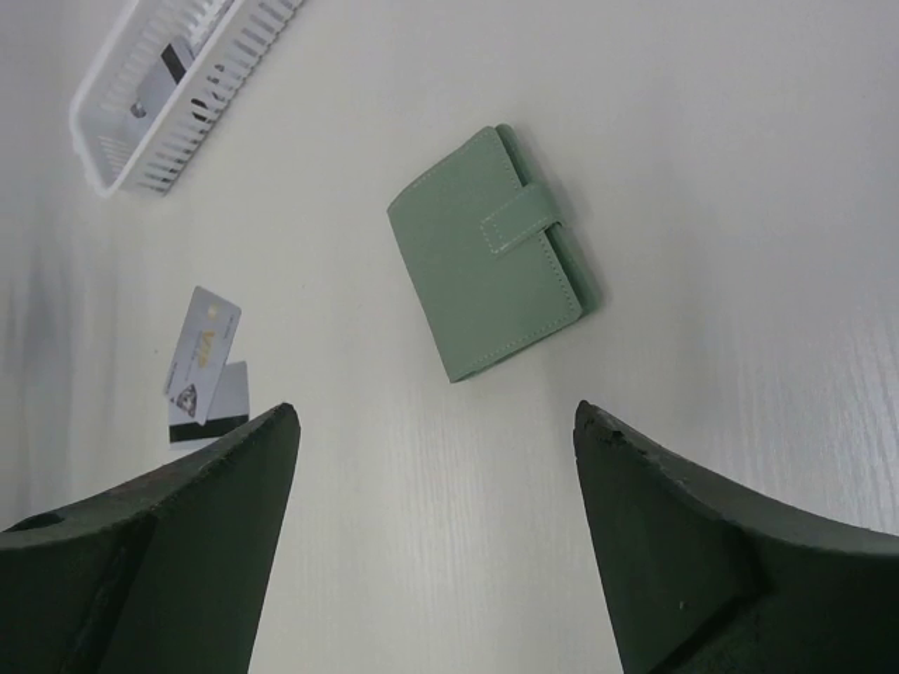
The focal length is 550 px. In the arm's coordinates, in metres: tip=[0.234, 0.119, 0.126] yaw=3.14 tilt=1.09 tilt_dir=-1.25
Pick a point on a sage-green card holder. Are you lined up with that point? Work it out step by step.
Sage-green card holder: at (495, 266)
Spot straight below the gripper: (573, 414)
Offset right in the picture: about -0.029 m
Offset up in the picture: about 0.068 m
Picture right, in the arm's axes = (cos(yaw), sin(yaw)) = (cos(3.14), sin(3.14)) = (-1.000, 0.002)
Picture up, in the arm's axes = (-sin(yaw), cos(yaw)) = (-0.002, -1.000)
Move = offset right * picture right + offset up * picture up = -0.029 * (-1.000, 0.002) + 0.068 * (-0.002, -1.000) = (0.029, -0.068) m
Goal = tip + move = (0.234, 0.119) + (0.029, -0.068) = (0.263, 0.051) m
Length of the move = sqrt(0.029^2 + (-0.068)^2) = 0.074 m
Lined up (within 0.02 m)? 0.074 >= 0.02, so no
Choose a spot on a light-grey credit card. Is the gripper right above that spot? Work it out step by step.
Light-grey credit card: at (211, 322)
Spot straight below the gripper: (573, 414)
Offset right in the picture: about -0.254 m
Offset up in the picture: about 0.061 m
Picture right, in the arm's axes = (cos(yaw), sin(yaw)) = (cos(3.14), sin(3.14)) = (-1.000, 0.002)
Picture up, in the arm's axes = (-sin(yaw), cos(yaw)) = (-0.002, -1.000)
Move = offset right * picture right + offset up * picture up = -0.254 * (-1.000, 0.002) + 0.061 * (-0.002, -1.000) = (0.254, -0.062) m
Goal = tip + move = (0.234, 0.119) + (0.254, -0.062) = (0.488, 0.057) m
Length of the move = sqrt(0.254^2 + (-0.062)^2) = 0.261 m
Lined up (within 0.02 m)? 0.261 >= 0.02, so no
